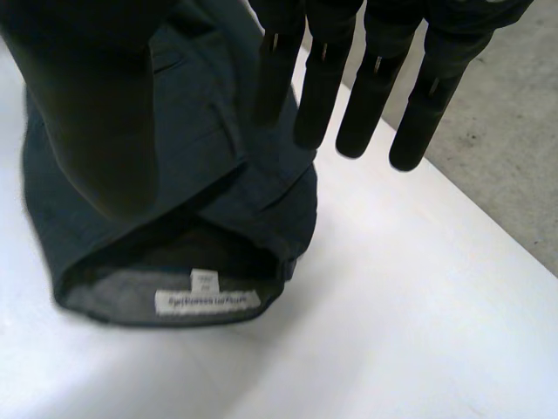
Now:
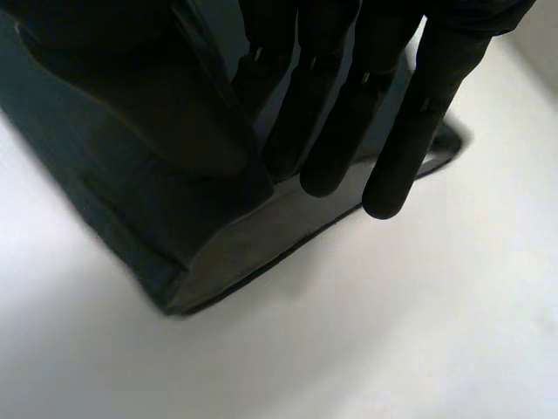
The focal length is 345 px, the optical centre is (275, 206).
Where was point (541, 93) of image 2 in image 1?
[437, 169]
